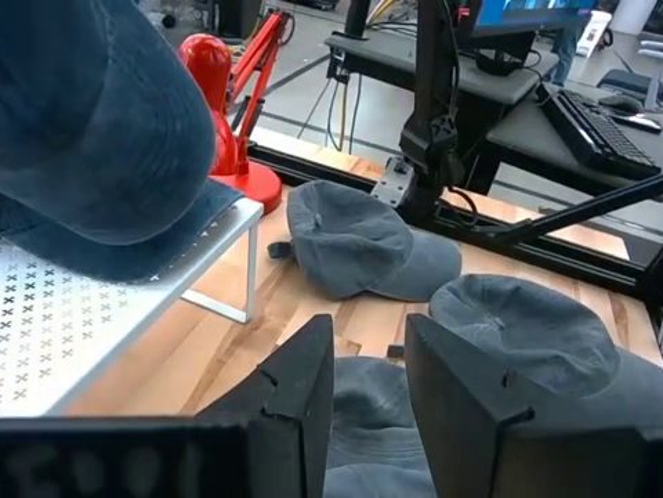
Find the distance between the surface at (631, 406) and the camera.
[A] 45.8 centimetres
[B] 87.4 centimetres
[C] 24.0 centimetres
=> A
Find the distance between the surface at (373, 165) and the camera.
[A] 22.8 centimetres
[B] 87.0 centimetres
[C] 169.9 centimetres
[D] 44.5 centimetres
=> B
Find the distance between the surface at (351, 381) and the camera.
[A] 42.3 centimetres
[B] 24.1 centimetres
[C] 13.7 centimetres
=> A
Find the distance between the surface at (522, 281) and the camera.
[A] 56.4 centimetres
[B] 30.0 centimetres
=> A
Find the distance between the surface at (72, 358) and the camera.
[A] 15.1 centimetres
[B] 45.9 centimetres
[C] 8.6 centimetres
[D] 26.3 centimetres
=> D
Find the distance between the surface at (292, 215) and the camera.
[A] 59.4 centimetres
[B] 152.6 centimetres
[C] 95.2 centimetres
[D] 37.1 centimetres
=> A
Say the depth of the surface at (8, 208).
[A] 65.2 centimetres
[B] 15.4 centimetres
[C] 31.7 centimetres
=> C
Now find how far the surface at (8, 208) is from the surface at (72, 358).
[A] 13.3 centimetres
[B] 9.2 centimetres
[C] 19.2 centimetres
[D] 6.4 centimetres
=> A
